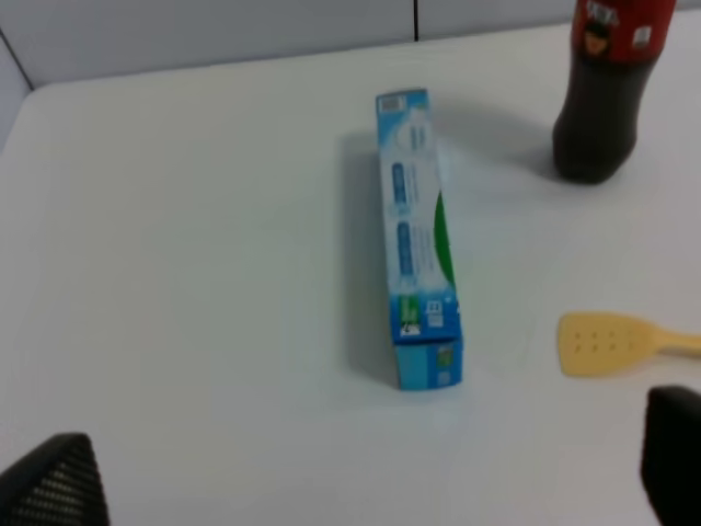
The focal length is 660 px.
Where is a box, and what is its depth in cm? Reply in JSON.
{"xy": [416, 288], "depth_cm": 41.9}
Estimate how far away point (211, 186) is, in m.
0.61
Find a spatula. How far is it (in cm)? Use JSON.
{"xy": [620, 344], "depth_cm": 45.1}
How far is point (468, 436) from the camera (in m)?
0.42
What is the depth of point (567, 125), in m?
0.51
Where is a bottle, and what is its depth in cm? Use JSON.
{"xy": [601, 88], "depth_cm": 47.4}
